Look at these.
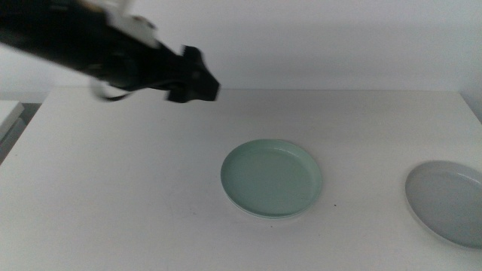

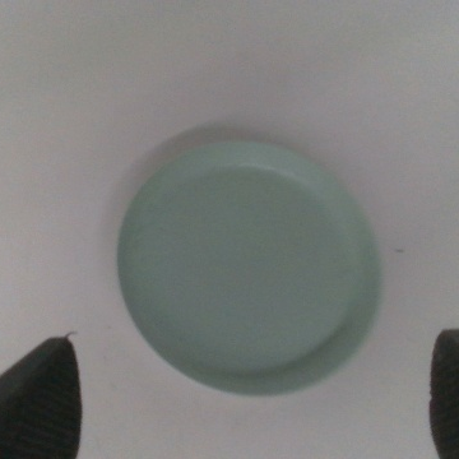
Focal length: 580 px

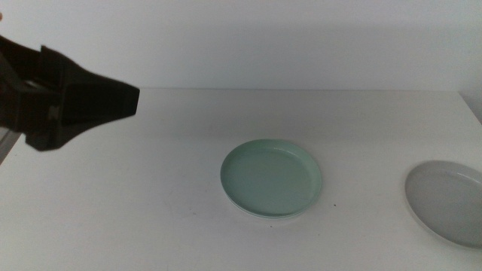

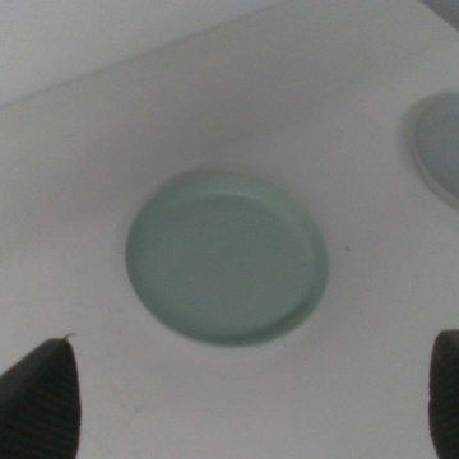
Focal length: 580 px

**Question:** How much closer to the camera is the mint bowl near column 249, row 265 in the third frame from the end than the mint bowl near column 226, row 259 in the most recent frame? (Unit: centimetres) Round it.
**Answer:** 12 centimeters.

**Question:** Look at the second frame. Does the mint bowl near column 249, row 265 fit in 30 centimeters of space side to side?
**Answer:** Yes.

